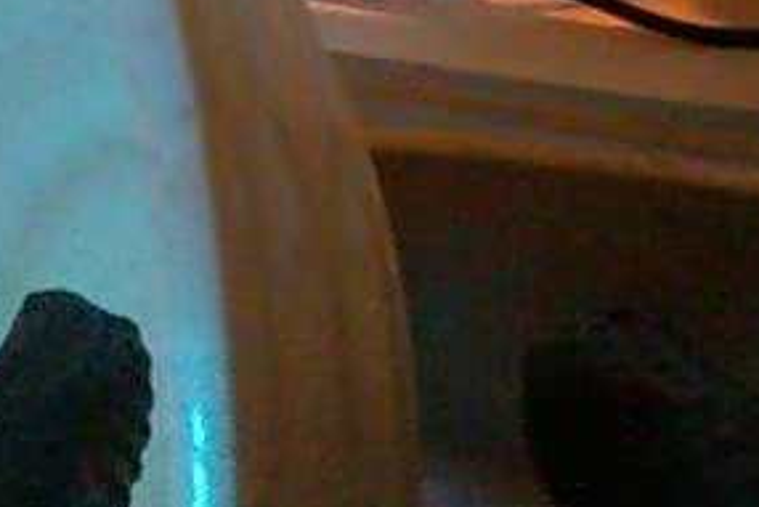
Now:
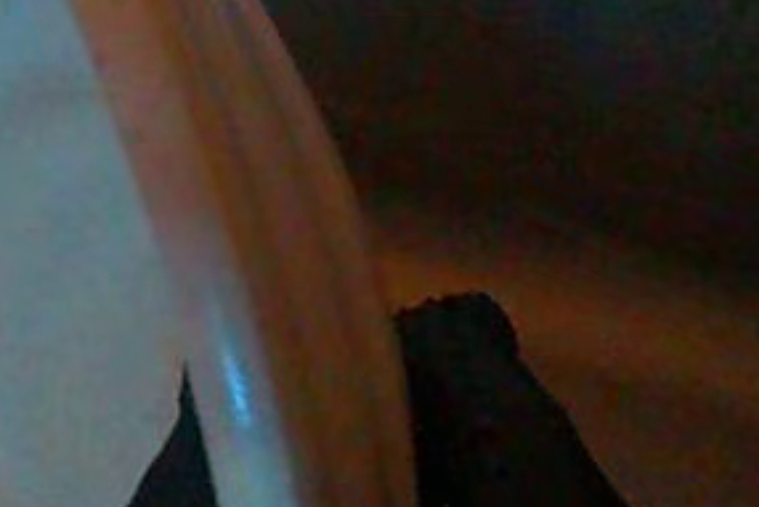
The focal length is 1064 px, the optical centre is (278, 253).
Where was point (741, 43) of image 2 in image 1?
out of view
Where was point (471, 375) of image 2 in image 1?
on the gripper
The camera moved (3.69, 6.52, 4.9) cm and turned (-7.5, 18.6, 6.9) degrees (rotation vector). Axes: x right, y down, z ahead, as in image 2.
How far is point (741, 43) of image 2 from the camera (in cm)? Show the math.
In image 1: out of view, so can't triangulate
Depth by eye ≈ 27.7 cm
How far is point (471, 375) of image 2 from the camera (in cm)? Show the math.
In image 1: it moves with the camera, so can't triangulate
Depth by eye ≈ 7.9 cm
